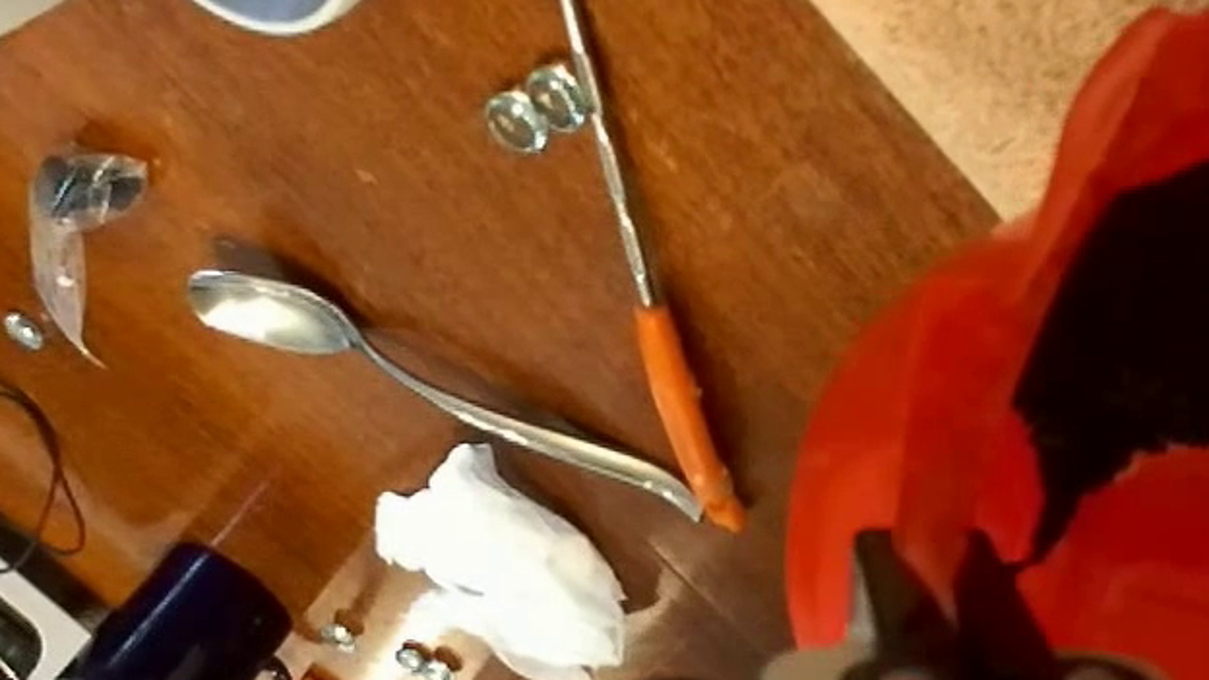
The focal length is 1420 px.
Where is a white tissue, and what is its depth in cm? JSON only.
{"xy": [518, 568], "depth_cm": 57.5}
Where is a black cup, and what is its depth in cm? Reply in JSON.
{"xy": [183, 646], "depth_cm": 76.7}
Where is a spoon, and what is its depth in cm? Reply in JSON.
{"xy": [268, 312], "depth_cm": 52.9}
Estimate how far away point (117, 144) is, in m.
0.533
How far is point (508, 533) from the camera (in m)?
0.562
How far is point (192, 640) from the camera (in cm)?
77.0
